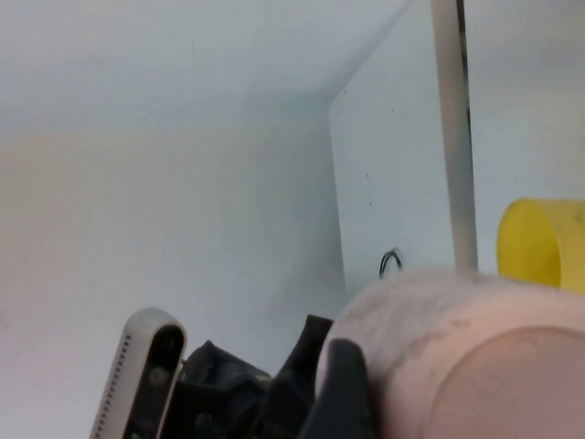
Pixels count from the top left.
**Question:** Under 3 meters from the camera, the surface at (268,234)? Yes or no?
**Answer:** yes

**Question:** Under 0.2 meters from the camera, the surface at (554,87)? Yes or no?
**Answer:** no

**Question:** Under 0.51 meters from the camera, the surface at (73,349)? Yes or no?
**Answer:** no

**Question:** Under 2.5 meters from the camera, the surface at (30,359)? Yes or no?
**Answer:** yes

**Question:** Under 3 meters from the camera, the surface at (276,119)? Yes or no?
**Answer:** yes

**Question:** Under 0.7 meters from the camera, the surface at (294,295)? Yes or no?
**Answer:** no

